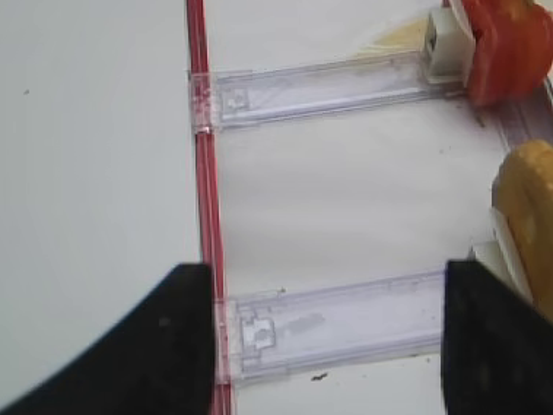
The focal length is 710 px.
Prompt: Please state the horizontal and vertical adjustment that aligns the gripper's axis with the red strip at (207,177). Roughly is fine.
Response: 6 cm to the left, then 8 cm down

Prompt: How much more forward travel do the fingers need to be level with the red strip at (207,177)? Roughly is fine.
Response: 25 cm

